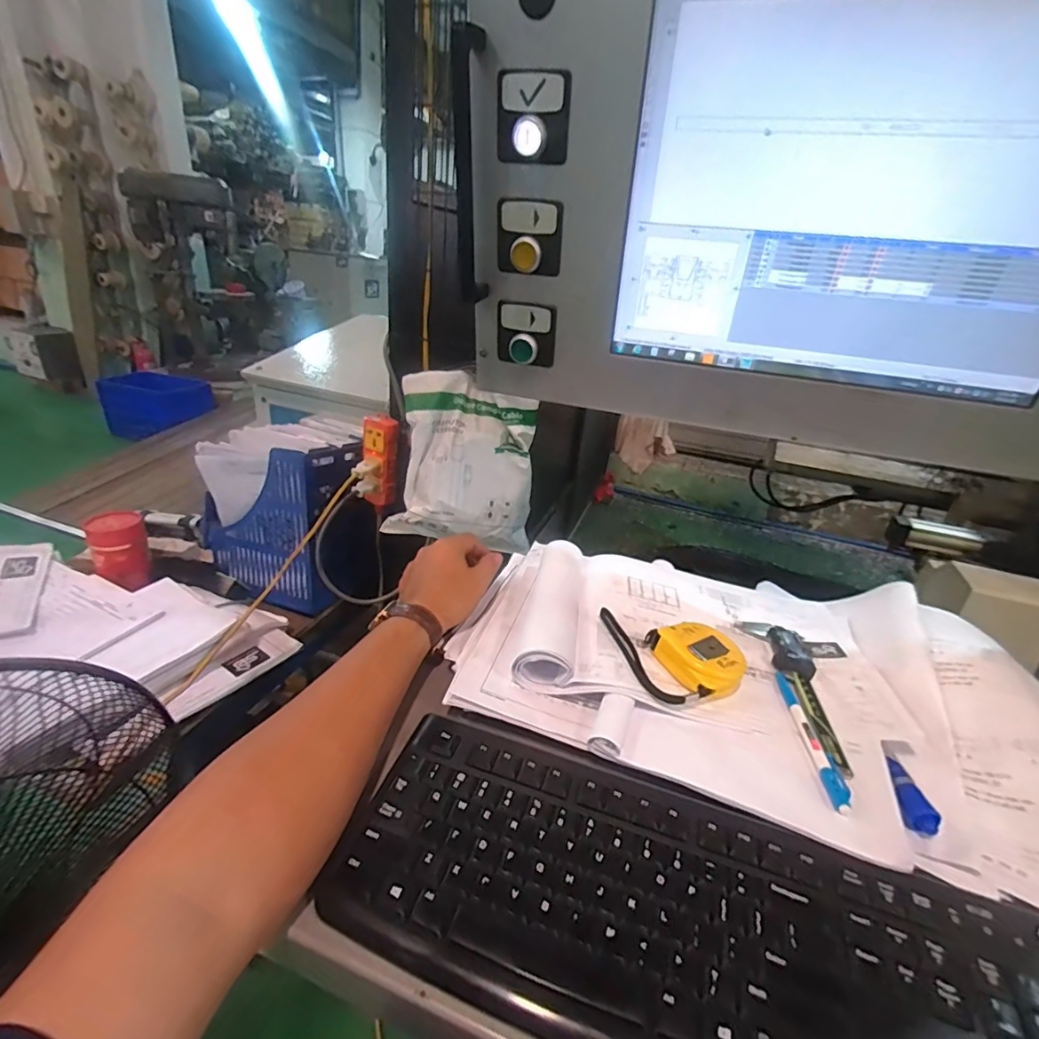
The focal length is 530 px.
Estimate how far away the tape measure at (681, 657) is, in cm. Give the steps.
Opposite edges: (611, 637), (745, 659)
Actual size ≈ 12.1 cm
Size in the image = √((745 - 611)² + (659 - 637)²) = 136 px
Depth = focal length × actual size / size in the image = 530 × 12.1 / 136 = 47.2 cm
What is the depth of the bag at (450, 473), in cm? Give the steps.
Opposite edges: (459, 370), (459, 534)
Actual size ≈ 24.5 cm
Size in the image = 534 - 370 = 164 px
Depth = focal length × actual size / size in the image = 530 × 24.5 / 164 = 79.2 cm
